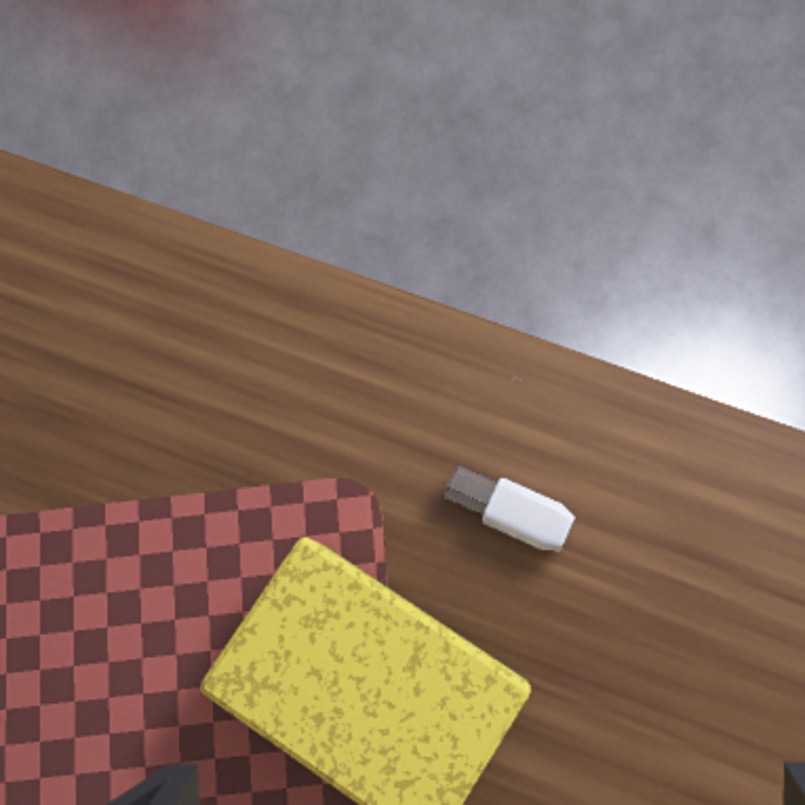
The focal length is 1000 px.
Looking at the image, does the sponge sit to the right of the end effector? nope
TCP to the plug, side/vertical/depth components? 0.6 cm to the right, 0.8 cm up and 17.0 cm forward
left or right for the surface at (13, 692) left
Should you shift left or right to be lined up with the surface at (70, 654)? left
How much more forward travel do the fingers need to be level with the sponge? around 13.5 cm
